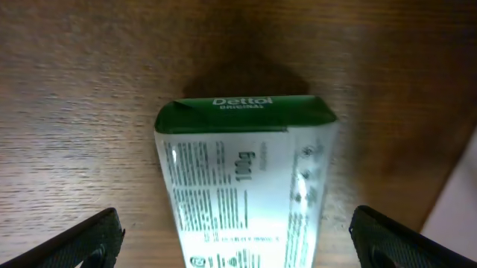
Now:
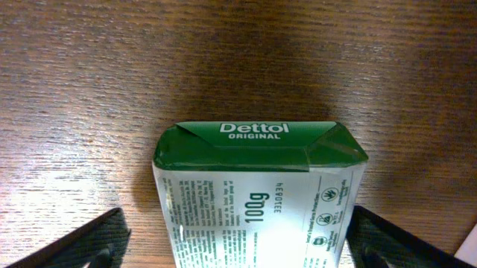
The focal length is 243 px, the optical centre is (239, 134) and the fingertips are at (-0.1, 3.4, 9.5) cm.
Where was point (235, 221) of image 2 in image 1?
[227, 179]
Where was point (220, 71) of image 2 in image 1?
[211, 52]
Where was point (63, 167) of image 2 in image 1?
[71, 146]
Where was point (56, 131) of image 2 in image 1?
[65, 112]
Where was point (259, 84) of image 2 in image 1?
[246, 64]
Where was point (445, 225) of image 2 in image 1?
[415, 191]
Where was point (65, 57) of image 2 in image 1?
[73, 43]
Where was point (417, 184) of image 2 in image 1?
[389, 153]
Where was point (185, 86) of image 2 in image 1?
[180, 67]
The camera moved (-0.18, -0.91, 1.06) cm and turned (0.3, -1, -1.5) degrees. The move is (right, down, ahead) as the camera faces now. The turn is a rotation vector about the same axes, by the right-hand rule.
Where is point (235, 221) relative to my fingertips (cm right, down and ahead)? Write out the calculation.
Match in image 1: (227, 179)
Lens distortion: small
With the camera's turn undone = (227, 179) rotated by (-0.3, 1, 1.5) degrees = (230, 180)
Shift in y = 180 - 221 = -41 px
Pixels from centre = 180 - 134 = 46 px
Depth = (focal length × move down - pixels from centre × move ahead) / shift = (243 × (-0.91) - 46 × 1.06) / (-41) = (-221.13 - 48.76) / (-41) = -269.89 / (-41) = 6.6 cm
Right of the camera = (x - centre x) × depth / focal length = (235 - 239) × 6.6 / 243 = -0.1 cm
Down from the camera = (y - centre y) × depth / focal length = (221 - 134) × 6.6 / 243 = 2.4 cm
Offset = (right, down, depth) - fingertips = (-0.1, 2.4, 6.6) - (-0.1, 3.4, 9.5) = (0.0, -1.0, -2.9) cm
Between the fingers? no
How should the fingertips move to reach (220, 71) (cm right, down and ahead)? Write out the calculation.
Match in image 1: (211, 52)
Lens distortion: small
With the camera's turn undone = (211, 52) rotated by (-0.3, 1, 1.5) degrees = (217, 53)
Shift in y = 53 - 71 = -18 px
Pixels from centre = 53 - 134 = -81 px
Depth = (focal length × move down - pixels from centre × move ahead) / shift = (243 × (-0.91) - (-81) × 1.06) / (-18) = (-221.13 - (-85.86)) / (-18) = -135.27 / (-18) = 7.5 cm
Right of the camera = (x - centre x) × depth / focal length = (220 - 239) × 7.5 / 243 = -0.6 cm
Down from the camera = (y - centre y) × depth / focal length = (71 - 134) × 7.5 / 243 = -1.9 cm
Offset = (right, down, depth) - fingertips = (-0.6, -1.9, 7.5) - (-0.1, 3.4, 9.5) = (-0.5, -5.3, -2.0) cm
Between the fingers? no
